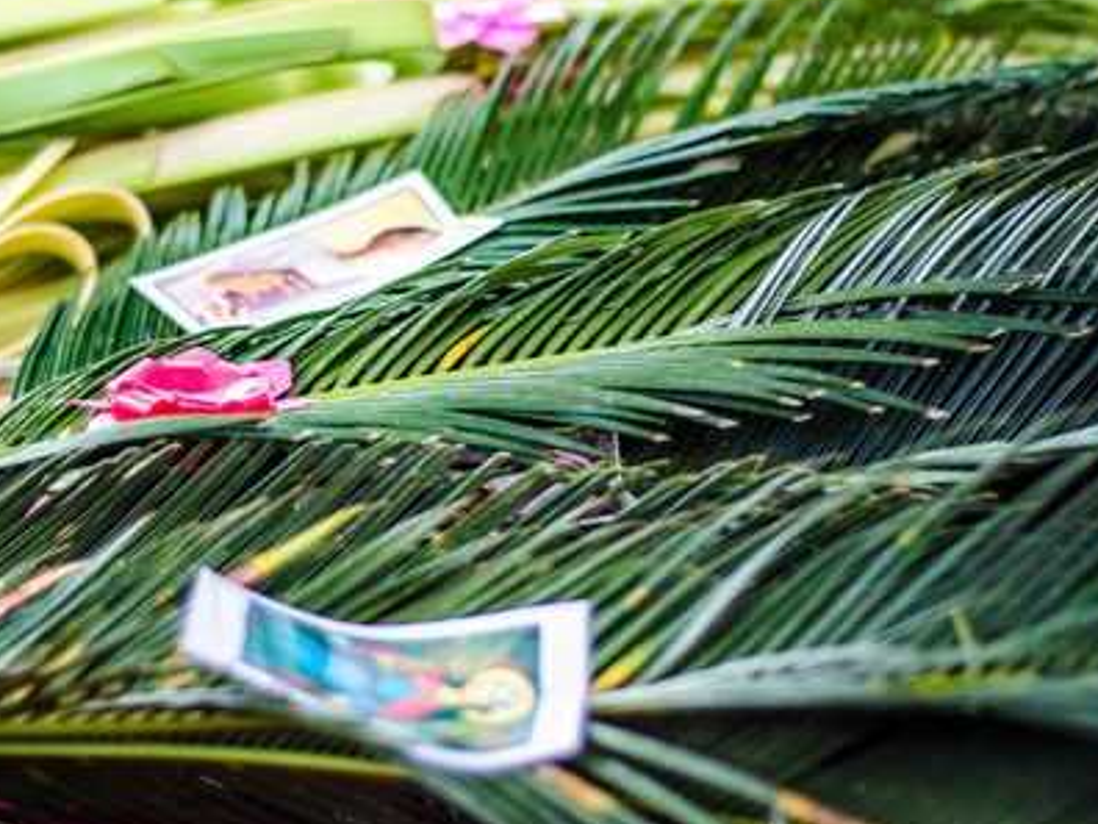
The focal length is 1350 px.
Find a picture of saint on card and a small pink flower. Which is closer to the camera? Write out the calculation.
Picture of saint on card: pixel (314, 259), depth ≈ 42.5 cm
Small pink flower: pixel (192, 389), depth ≈ 34.3 cm
Compare the depths: 34.3 < 42.5
Closer to the camera: small pink flower
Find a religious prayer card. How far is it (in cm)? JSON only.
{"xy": [408, 675], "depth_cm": 26.9}
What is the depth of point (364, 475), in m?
0.317
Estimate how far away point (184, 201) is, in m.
0.498
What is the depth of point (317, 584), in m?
0.287
